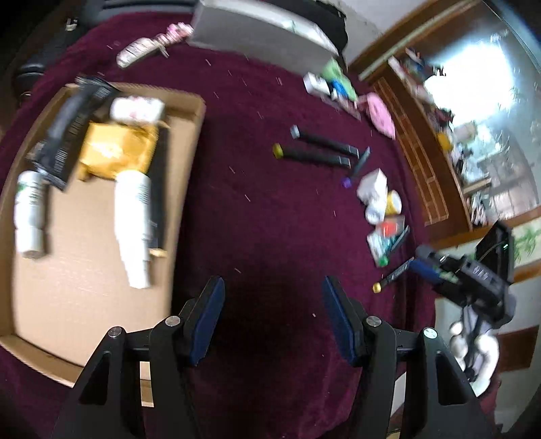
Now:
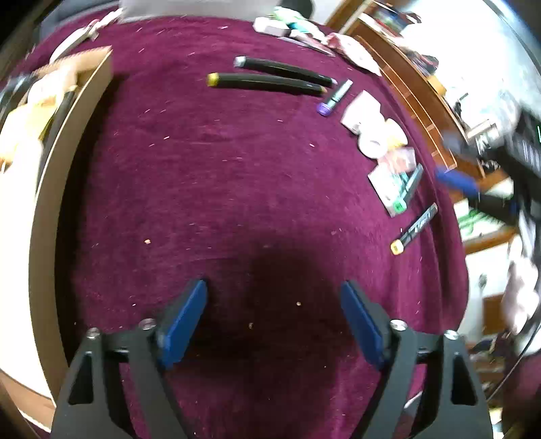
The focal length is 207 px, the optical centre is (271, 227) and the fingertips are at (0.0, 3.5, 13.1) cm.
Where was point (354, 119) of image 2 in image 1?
[366, 191]
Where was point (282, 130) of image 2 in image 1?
[318, 200]
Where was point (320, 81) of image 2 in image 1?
[348, 154]
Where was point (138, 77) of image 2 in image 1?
[220, 130]
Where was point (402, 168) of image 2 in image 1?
[392, 231]
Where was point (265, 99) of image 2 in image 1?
[309, 172]
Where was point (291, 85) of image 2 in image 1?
[328, 160]
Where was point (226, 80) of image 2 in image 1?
[286, 154]
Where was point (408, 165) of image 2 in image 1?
[397, 230]
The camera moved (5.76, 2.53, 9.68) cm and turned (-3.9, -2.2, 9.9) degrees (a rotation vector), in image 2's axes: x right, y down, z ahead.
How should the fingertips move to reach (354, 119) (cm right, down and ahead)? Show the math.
In image 1: (366, 191)
Lens distortion: too large to triangulate
Depth ≈ 20.7 cm
Right of the camera ≈ 9.8 cm
Down from the camera ≈ -12.8 cm
Offset = (right, down, depth) - fingertips = (9.8, -12.8, 20.7) - (0.0, 3.5, 13.1) = (9.8, -16.3, 7.6) cm
Would closing now pinch that exact spot? no
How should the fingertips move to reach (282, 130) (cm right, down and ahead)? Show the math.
In image 1: (318, 200)
Lens distortion: too large to triangulate
Depth ≈ 18.1 cm
Right of the camera ≈ 1.1 cm
Down from the camera ≈ -9.2 cm
Offset = (right, down, depth) - fingertips = (1.1, -9.2, 18.1) - (0.0, 3.5, 13.1) = (1.1, -12.7, 5.0) cm
Would closing now pinch that exact spot? no
